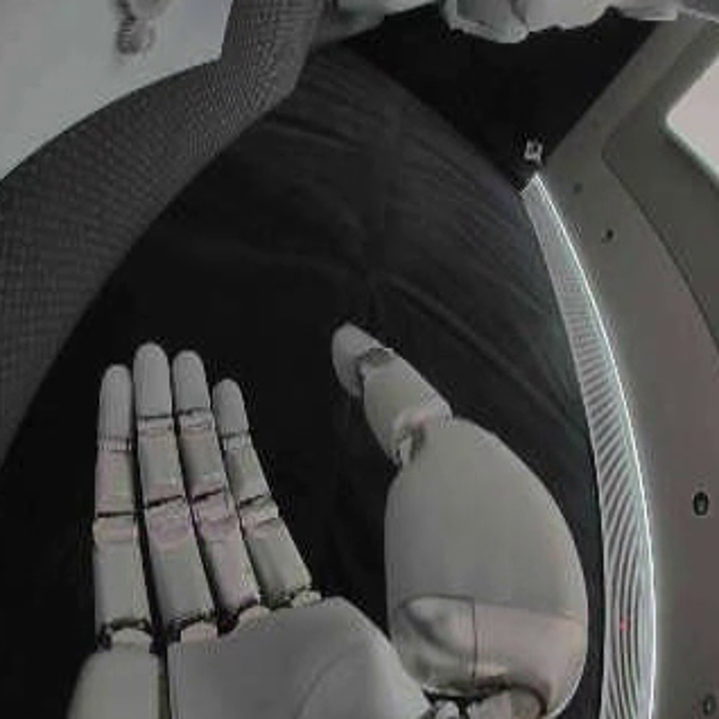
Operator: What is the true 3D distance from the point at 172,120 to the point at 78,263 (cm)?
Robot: 15 centimetres
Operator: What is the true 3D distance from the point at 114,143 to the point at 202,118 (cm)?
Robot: 16 centimetres
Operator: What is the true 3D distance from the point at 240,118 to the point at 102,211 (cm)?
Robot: 32 centimetres
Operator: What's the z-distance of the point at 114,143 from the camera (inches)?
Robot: 7 inches
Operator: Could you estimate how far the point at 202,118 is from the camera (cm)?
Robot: 31 centimetres
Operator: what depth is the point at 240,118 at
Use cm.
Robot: 43 centimetres
